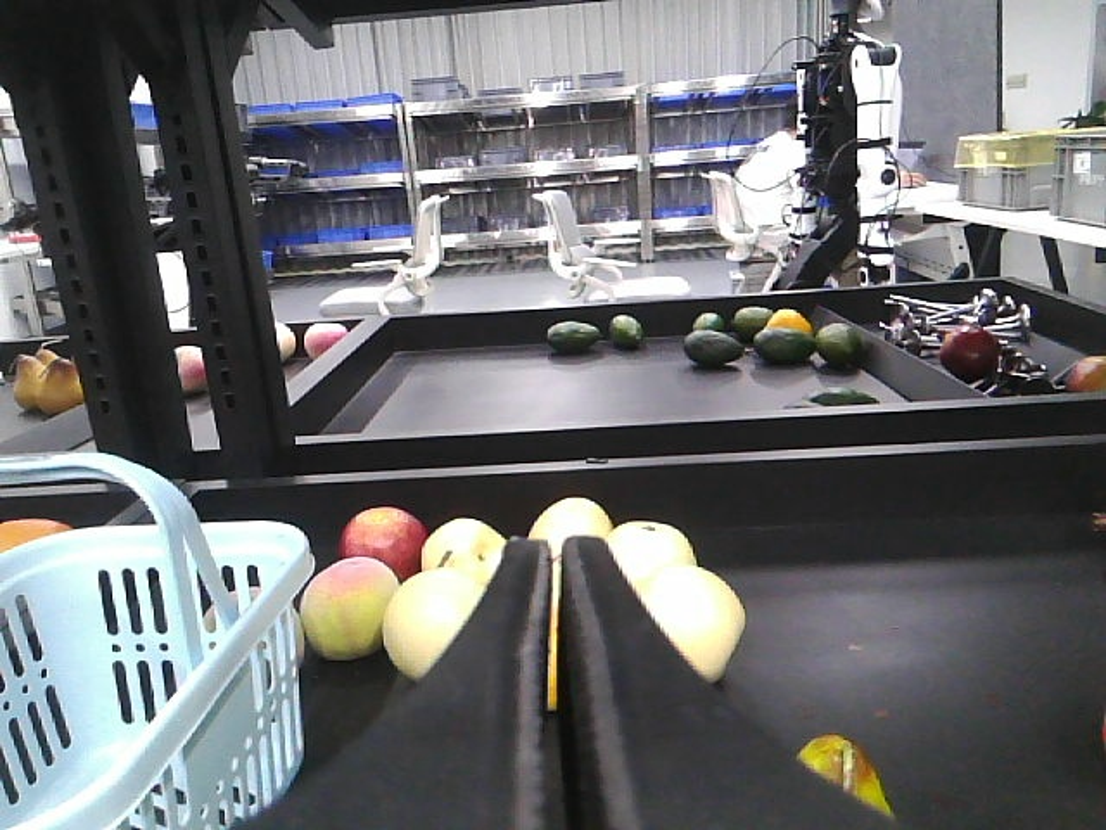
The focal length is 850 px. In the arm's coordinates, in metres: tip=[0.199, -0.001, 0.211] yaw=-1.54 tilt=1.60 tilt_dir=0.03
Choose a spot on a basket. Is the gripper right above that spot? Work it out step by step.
Basket: at (144, 751)
Spot straight below the gripper: below the picture
Offset right in the picture ≈ -0.164 m
Offset up in the picture ≈ 0.170 m
Picture right, in the arm's axes = (cos(yaw), sin(yaw)) = (cos(-1.54), sin(-1.54)) = (0.031, -1.000)
Picture up, in the arm's axes = (-sin(yaw), cos(yaw)) = (1.000, 0.031)
Move = offset right * picture right + offset up * picture up = -0.164 * (0.031, -1.000) + 0.170 * (1.000, 0.031) = (0.165, 0.169) m
New position = tip + move = (0.199, -0.001) + (0.165, 0.169) = (0.364, 0.168) m
Length of the move = sqrt(0.165^2 + 0.169^2) = 0.236 m
Lined up (within 0.02 m)? 0.236 >= 0.02, so no
